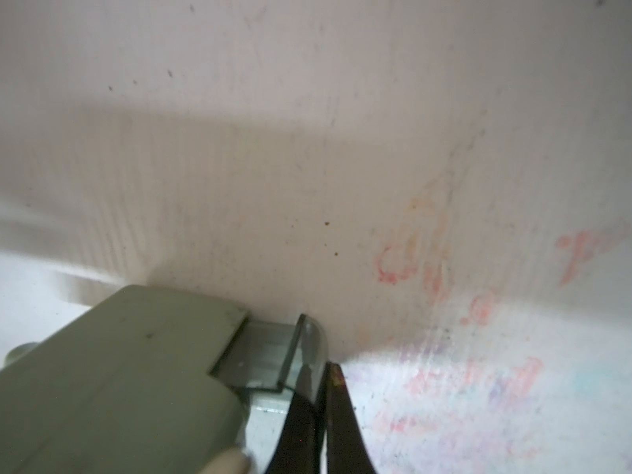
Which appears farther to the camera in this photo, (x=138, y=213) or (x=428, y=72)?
(x=138, y=213)

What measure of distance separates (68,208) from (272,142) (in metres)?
0.08

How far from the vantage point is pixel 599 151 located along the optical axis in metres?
0.07

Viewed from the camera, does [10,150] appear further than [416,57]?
Yes

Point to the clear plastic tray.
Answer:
(263, 352)

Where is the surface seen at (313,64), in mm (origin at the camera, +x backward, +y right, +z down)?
(-68, -1, -41)

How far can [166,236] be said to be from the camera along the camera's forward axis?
0.09m

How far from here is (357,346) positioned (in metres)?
0.10

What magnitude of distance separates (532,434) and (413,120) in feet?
0.38

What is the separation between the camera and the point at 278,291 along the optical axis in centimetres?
9.3

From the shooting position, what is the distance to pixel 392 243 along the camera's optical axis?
3.20 inches

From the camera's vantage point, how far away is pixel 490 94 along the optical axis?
0.211ft

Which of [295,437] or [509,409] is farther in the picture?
[509,409]

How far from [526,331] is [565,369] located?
2.0cm

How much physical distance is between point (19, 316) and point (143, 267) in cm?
7.3

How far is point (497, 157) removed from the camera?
69mm

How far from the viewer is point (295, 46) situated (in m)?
0.07

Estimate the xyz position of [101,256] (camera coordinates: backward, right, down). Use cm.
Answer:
(-9.9, -8.0, 0.7)
